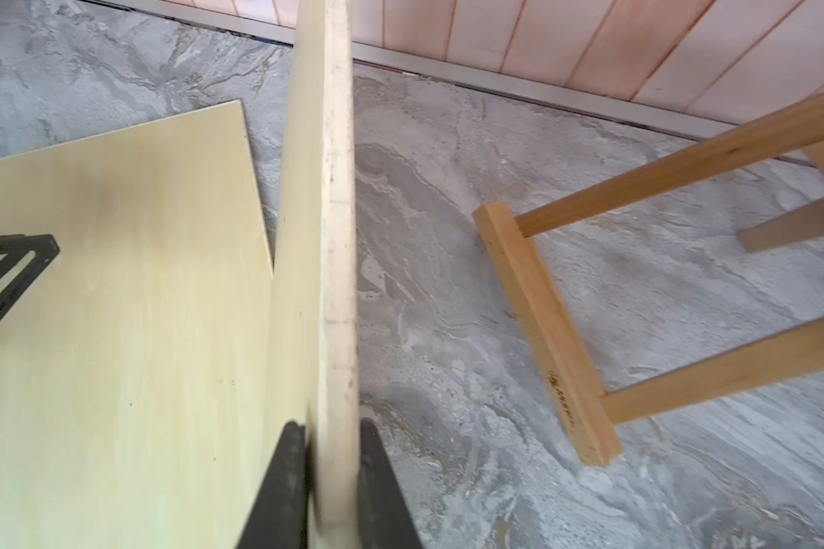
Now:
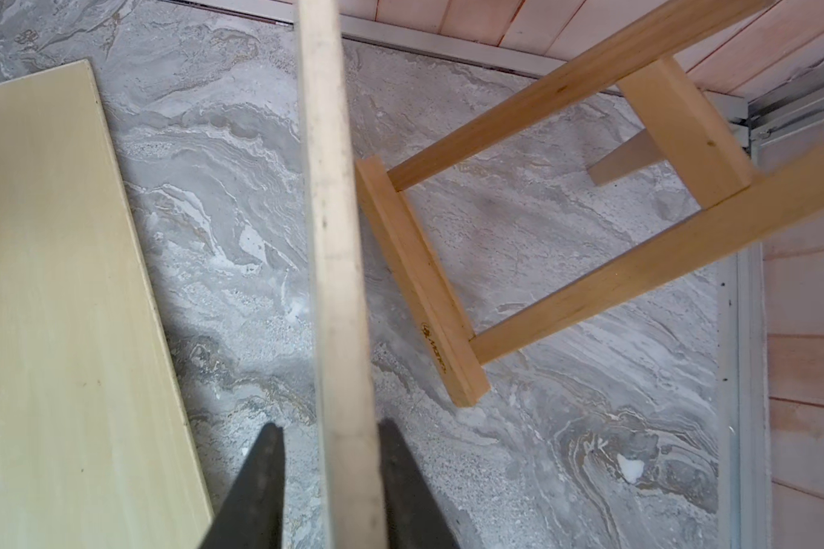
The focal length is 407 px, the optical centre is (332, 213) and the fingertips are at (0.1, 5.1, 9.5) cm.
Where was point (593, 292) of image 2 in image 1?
[762, 361]
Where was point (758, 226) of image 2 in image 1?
out of view
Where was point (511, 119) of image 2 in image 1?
[667, 177]
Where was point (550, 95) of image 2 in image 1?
[717, 156]
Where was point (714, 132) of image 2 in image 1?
out of view
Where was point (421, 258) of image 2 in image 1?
[550, 306]
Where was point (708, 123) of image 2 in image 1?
out of view
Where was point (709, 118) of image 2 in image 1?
out of view
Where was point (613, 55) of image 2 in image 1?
[803, 120]
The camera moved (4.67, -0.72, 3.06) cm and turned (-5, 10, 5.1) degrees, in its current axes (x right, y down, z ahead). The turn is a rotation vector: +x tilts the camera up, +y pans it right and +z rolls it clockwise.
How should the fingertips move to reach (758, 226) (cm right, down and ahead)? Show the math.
Match in image 1: out of view, so can't triangulate
Depth by eye ~ 15.9 cm
Right of the camera ~ 16.8 cm
Down from the camera ~ 0.5 cm
Offset = (right, down, depth) - fingertips = (16.8, 0.5, 15.9) - (0.1, 5.1, 9.5) = (16.7, -4.6, 6.4) cm
If I closed now, would that point be between the fingertips? no
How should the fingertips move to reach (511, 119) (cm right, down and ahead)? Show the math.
Match in image 1: (667, 177)
Lens distortion: small
With the camera's turn undone = (667, 177) rotated by (5, -10, -5.1) degrees = (560, 123)
Disparity in x = 560 - 511 = 49 px
Pixels from centre = 560 - 332 = 228 px
Depth = (focal length * move right - pixels from centre * move ahead) / disparity = (407 * 4.67 - 228 * 3.06) / 49 = (1900.69 - 697.68) / 49 = 1203.01 / 49 = 24.6 cm
Right of the camera ~ 10.9 cm
Down from the camera ~ -5.3 cm
Offset = (right, down, depth) - fingertips = (10.9, -5.3, 24.6) - (0.1, 5.1, 9.5) = (10.8, -10.4, 15.1) cm
If I closed now, would that point be between the fingertips? no
